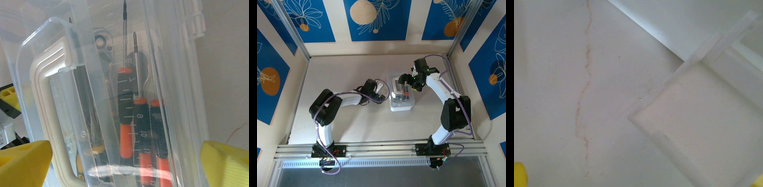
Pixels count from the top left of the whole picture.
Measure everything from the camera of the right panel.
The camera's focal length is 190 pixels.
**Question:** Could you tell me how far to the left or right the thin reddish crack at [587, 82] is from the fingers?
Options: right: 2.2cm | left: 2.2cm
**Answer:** left: 2.2cm

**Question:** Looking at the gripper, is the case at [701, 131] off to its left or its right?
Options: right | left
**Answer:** right

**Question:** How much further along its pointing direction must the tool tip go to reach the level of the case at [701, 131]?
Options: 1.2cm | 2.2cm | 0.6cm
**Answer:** 2.2cm

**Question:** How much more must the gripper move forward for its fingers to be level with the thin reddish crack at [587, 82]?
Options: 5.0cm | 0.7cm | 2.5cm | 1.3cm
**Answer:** 5.0cm

